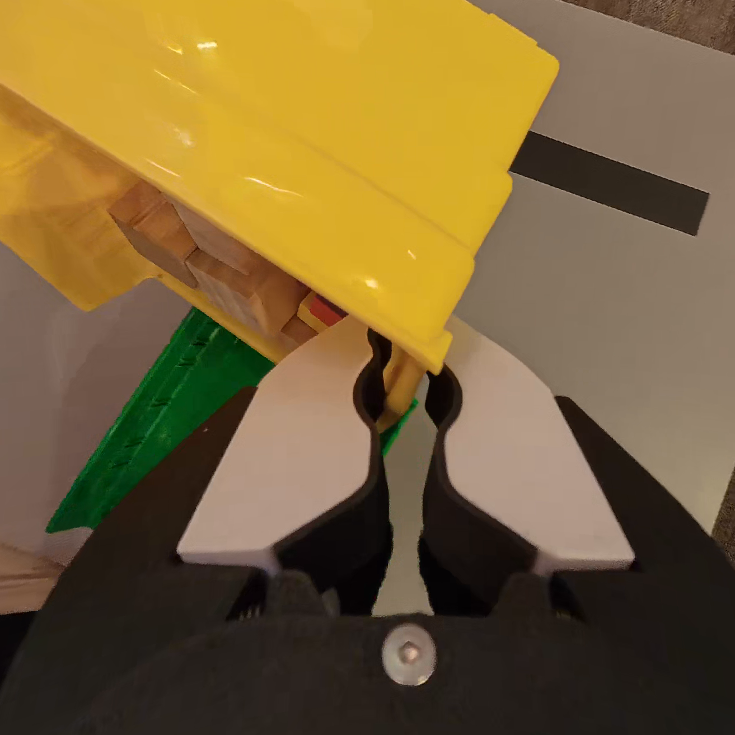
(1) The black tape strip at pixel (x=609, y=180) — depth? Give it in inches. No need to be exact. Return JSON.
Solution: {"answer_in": 18}
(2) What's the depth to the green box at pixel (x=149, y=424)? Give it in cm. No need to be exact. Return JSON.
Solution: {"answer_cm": 46}
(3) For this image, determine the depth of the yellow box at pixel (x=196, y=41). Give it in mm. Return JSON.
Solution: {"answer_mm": 90}
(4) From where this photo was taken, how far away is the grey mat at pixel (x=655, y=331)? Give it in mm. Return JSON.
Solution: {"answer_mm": 453}
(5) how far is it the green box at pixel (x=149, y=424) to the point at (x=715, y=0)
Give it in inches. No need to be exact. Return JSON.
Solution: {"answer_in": 62}
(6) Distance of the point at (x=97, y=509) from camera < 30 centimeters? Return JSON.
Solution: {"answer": false}
